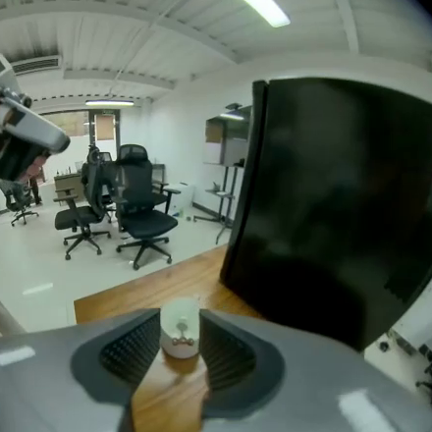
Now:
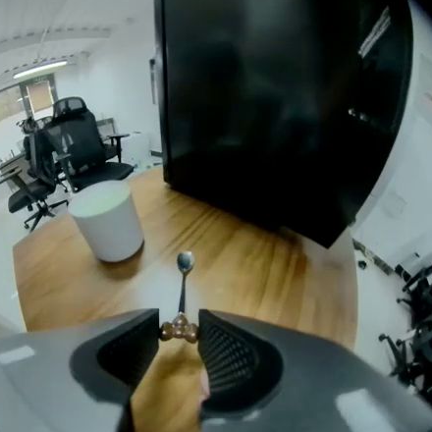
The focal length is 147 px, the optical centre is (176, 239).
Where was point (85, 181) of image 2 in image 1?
[132, 224]
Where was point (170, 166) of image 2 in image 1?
[230, 270]
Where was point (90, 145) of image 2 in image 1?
[144, 193]
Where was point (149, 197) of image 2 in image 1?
[207, 292]
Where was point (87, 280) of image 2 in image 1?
[156, 366]
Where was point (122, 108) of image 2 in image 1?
[174, 157]
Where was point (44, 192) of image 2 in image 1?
[92, 221]
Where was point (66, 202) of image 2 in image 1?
[107, 234]
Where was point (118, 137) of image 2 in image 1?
[170, 192]
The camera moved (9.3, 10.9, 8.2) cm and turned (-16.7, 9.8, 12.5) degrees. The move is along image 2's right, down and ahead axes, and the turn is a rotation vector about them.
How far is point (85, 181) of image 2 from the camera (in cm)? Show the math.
Same point in image 1: (132, 224)
Lens distortion: too large to triangulate
Depth by eye: about 110.7 cm
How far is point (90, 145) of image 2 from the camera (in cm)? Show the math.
Same point in image 1: (144, 193)
Lens distortion: too large to triangulate
Depth by eye: about 118.0 cm
